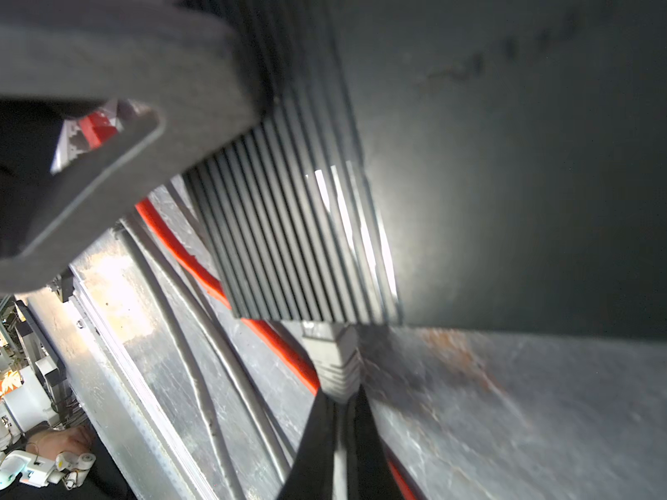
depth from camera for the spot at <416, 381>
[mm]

87 mm

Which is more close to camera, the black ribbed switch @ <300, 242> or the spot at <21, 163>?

the black ribbed switch @ <300, 242>

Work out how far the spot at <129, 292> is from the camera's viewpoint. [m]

0.213 m

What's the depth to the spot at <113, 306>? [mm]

248 mm

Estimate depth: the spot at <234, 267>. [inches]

2.7 in

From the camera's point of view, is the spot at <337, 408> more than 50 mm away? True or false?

true

